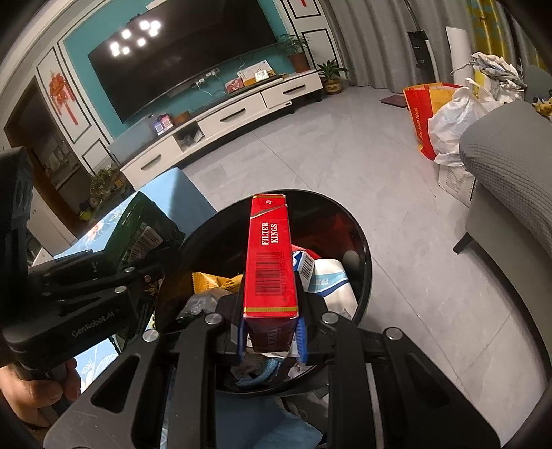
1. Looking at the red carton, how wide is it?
Approximately 2.2 centimeters
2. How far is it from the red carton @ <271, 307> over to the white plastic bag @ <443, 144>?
Approximately 78.4 centimeters
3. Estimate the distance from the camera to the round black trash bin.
Approximately 24.4 centimeters
